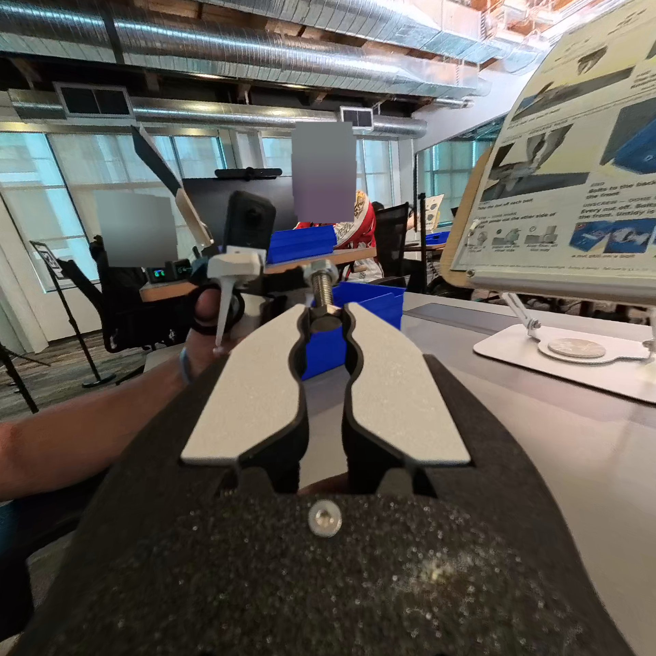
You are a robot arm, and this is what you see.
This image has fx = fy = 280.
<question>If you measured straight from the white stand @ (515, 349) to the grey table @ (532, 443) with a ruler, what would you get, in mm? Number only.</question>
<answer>212</answer>
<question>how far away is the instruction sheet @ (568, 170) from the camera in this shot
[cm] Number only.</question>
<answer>33</answer>
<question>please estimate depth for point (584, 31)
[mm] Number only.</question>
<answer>407</answer>
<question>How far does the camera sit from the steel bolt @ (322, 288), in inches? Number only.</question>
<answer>6</answer>
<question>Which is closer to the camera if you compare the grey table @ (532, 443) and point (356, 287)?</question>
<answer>grey table @ (532, 443)</answer>
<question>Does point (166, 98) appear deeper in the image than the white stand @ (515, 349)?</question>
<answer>Yep</answer>
